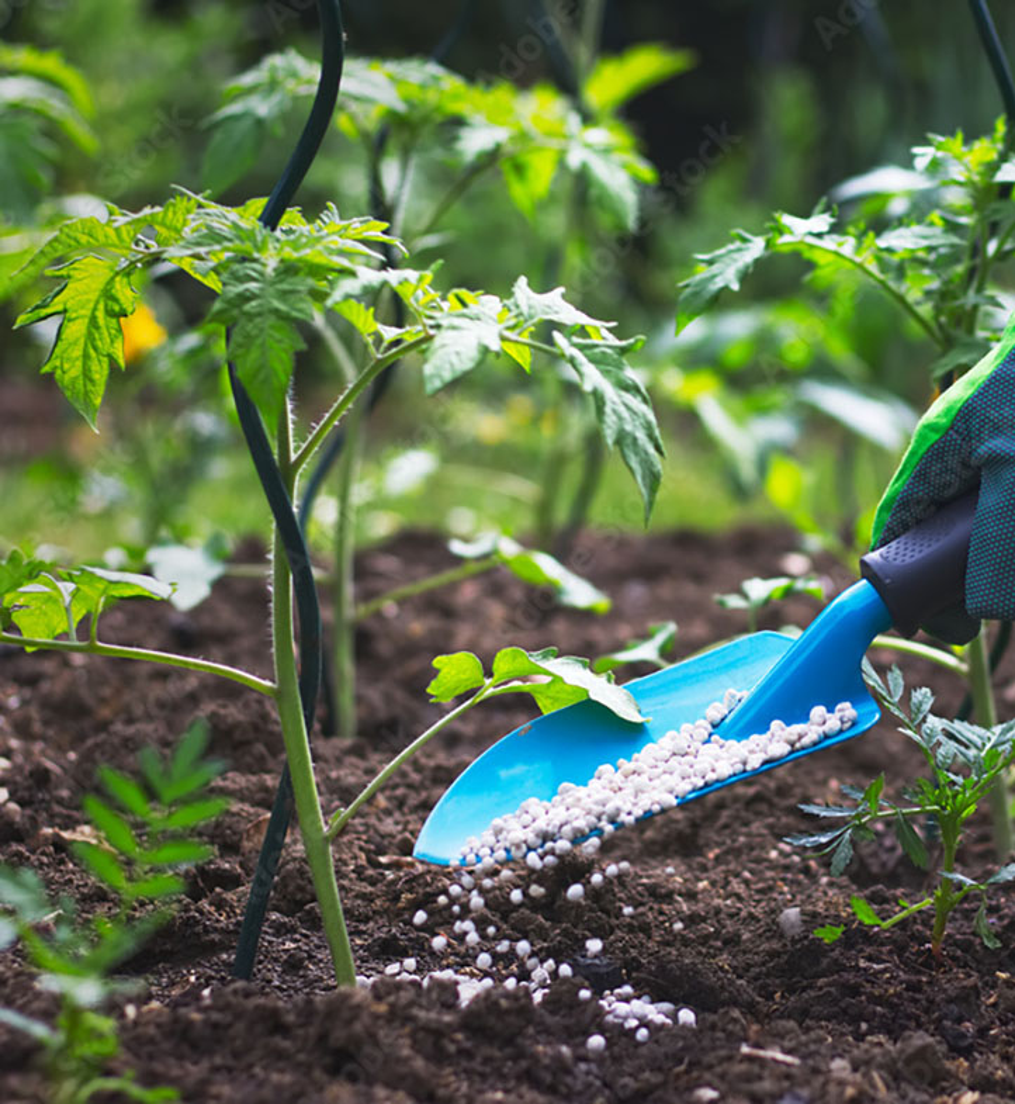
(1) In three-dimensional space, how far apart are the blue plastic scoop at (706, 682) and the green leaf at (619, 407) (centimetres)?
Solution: 18.7
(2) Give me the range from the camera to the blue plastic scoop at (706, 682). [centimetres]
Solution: 79.9
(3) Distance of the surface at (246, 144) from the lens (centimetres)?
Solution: 87.8
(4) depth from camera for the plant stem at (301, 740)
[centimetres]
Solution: 67.0
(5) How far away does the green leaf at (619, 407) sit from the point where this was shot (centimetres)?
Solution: 65.8
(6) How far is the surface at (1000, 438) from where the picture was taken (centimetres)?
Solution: 70.9
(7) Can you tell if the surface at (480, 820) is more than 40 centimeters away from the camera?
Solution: Yes.
